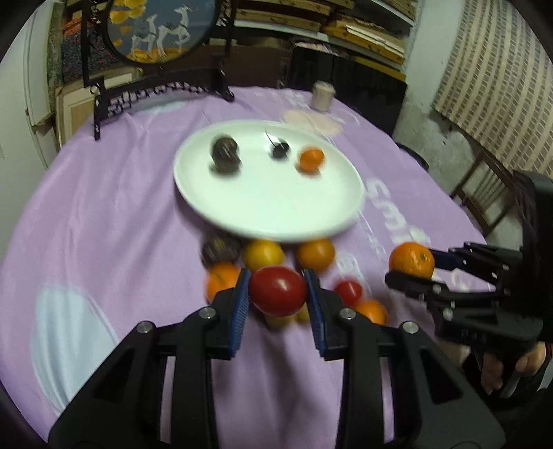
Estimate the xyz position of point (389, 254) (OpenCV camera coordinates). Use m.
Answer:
(0.145, 0.046, 0.244)

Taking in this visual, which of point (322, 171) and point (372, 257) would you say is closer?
point (372, 257)

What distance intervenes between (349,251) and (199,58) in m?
1.223

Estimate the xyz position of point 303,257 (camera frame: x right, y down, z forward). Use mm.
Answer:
(25, 36, 195)

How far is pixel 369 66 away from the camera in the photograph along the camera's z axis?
1.052 metres

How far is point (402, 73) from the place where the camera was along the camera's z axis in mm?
1212

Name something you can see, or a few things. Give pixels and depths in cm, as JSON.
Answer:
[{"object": "red tomato", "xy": [278, 292], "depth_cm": 10.0}, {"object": "small orange fruit", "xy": [312, 160], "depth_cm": 29.6}, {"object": "white plate", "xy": [270, 221], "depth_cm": 23.7}]

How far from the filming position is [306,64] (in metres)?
0.986

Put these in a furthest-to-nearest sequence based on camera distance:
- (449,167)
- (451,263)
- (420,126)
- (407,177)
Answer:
(420,126), (449,167), (407,177), (451,263)

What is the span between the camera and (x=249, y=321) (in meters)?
0.164

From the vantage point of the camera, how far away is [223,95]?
0.524 metres

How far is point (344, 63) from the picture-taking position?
1.011 m

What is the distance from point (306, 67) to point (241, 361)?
133.9cm

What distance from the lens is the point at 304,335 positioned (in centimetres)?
16.3

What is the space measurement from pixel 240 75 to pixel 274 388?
4.308 ft

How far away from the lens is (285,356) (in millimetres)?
148

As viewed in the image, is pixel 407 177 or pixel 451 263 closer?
pixel 451 263

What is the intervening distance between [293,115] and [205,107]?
0.755 feet
